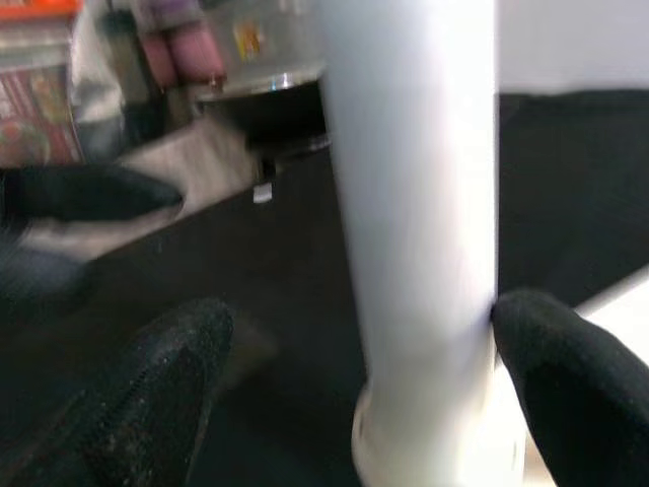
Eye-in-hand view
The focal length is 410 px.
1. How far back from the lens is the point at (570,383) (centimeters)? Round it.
7 centimeters
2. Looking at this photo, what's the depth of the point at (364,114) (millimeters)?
75 millimeters
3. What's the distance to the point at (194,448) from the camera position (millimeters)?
78 millimeters
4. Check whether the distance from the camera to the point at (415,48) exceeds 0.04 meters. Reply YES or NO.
YES
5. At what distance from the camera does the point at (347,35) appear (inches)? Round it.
3 inches
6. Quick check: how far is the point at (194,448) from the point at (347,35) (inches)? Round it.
3 inches
